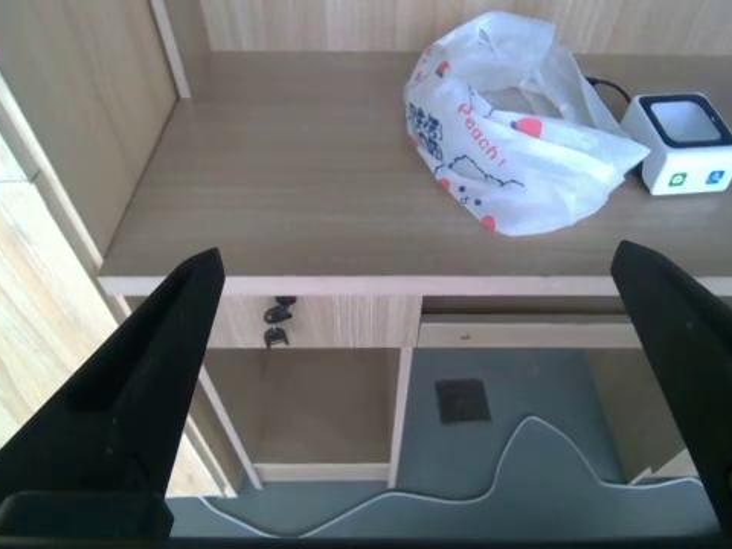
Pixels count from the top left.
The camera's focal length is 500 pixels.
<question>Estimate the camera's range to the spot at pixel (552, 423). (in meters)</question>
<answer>around 1.036 m</answer>
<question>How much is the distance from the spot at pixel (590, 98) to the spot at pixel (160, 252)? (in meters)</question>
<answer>around 0.494 m</answer>
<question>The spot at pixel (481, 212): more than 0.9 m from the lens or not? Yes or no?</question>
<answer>no</answer>
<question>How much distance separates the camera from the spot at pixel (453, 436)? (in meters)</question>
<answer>around 1.015 m</answer>
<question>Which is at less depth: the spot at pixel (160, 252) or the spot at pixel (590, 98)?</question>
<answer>the spot at pixel (160, 252)</answer>
